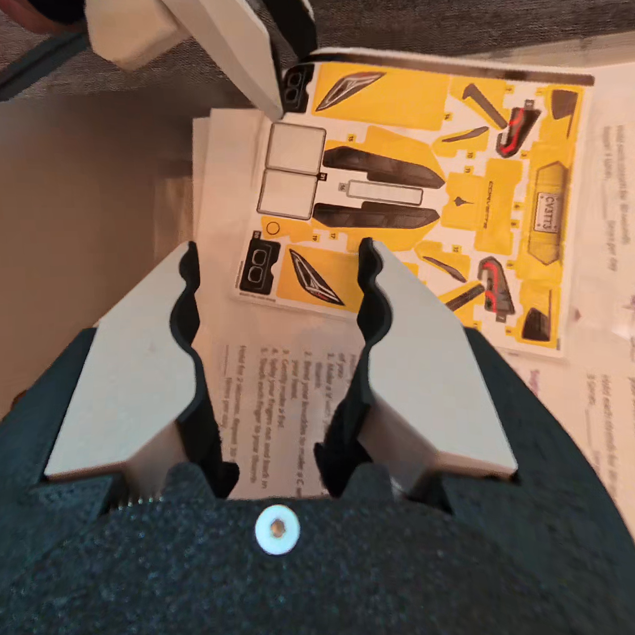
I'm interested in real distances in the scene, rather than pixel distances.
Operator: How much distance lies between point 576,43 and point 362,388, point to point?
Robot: 18.2 cm
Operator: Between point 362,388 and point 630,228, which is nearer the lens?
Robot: point 362,388
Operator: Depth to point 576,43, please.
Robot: 15.2 cm
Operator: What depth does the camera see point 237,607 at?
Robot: 4.6 cm
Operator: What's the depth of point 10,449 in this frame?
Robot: 6.2 cm
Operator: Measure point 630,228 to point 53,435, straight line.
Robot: 19.4 cm
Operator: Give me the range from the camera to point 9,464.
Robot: 6.0 cm
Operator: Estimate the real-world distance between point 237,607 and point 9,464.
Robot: 4.6 cm
